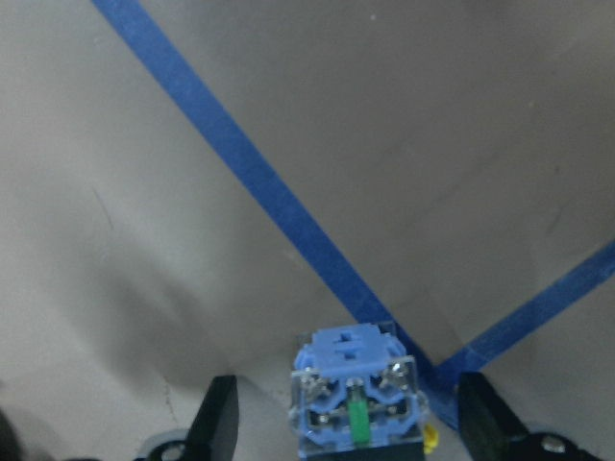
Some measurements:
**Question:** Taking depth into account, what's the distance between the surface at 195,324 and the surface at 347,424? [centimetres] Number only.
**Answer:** 5.6

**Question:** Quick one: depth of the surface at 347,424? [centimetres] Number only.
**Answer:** 12.1

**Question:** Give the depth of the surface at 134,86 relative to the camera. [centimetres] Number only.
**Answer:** 12.9

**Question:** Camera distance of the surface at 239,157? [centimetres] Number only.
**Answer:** 13.3

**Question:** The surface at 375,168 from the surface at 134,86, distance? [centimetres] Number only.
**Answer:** 7.4

